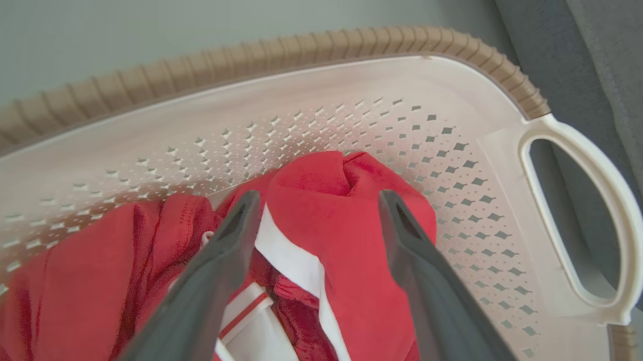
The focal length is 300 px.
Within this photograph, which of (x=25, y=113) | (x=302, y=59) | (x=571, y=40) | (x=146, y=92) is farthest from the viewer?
(x=571, y=40)

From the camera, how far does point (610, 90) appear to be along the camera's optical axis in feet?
0.772

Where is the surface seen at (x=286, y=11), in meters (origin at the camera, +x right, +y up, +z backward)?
(-0.033, 0.161, -0.284)

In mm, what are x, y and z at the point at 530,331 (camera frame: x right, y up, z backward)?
(130, -94, -176)

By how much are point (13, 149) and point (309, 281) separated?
0.138 meters

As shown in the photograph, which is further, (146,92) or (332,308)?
(332,308)

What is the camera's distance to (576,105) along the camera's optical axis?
0.868 ft

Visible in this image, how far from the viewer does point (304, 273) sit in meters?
0.164

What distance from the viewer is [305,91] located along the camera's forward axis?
0.154 meters

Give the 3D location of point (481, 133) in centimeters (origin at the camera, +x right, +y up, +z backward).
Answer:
(9.6, 2.8, -17.7)

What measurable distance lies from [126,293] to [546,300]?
237 millimetres

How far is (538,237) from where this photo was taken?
0.172 metres

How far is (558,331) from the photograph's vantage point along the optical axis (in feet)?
0.536

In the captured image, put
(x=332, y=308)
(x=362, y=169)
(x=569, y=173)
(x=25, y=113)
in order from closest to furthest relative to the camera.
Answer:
(x=25, y=113), (x=332, y=308), (x=362, y=169), (x=569, y=173)

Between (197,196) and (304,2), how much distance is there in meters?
0.222

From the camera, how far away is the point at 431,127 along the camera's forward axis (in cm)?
19.6

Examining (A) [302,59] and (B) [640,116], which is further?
(B) [640,116]

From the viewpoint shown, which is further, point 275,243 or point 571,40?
point 571,40

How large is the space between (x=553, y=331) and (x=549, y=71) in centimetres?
23.9

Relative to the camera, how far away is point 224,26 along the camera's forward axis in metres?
0.260

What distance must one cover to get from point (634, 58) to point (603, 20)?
38 millimetres

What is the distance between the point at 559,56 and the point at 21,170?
38.2 centimetres

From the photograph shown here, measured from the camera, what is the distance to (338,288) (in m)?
0.156
